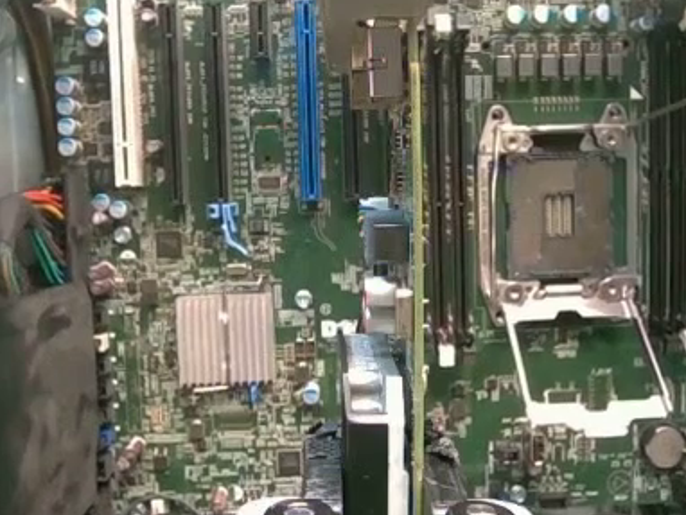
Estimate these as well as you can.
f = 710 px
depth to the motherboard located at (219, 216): 12.5 inches
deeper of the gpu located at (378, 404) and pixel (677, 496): Pixel (677, 496)
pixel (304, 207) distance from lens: 12.9 inches
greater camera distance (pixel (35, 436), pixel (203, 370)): Pixel (203, 370)
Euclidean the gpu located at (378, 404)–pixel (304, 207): 8.2 inches
